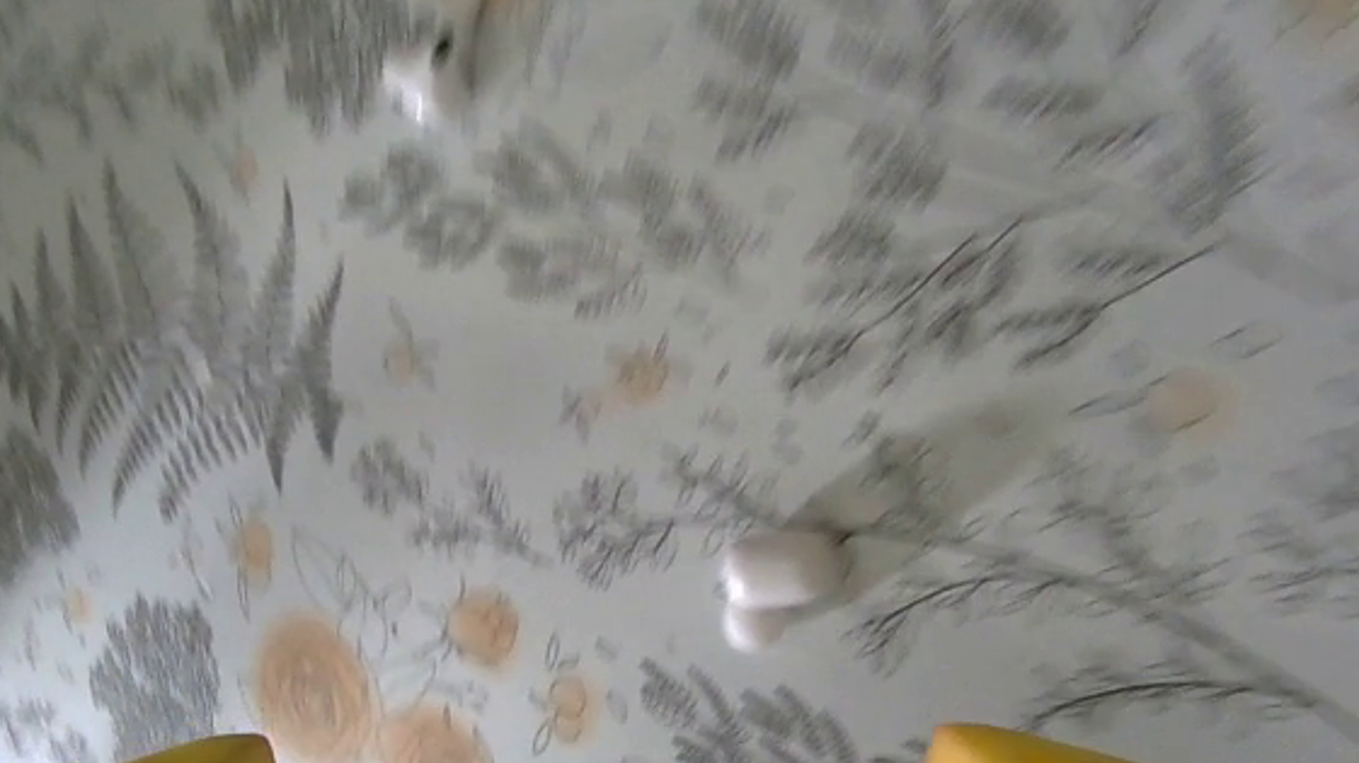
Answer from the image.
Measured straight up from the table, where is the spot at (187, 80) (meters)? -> 0.000 meters
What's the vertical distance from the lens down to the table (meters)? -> 0.182 meters
